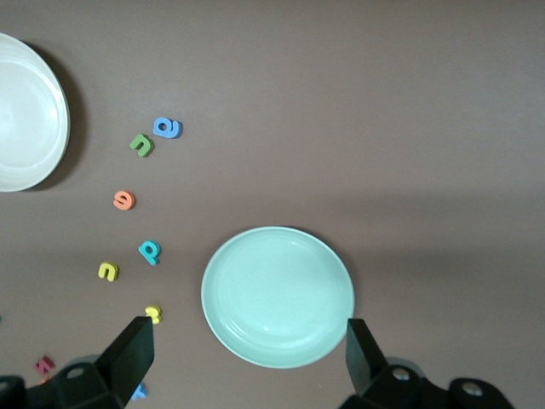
Can I get the width of the round pale mint-green plate at (277, 291) in mm? -> 198 mm.
Please tell me the depth of the round pale mint-green plate at (277, 291) as seen from the camera. I need it in mm. -> 449 mm.
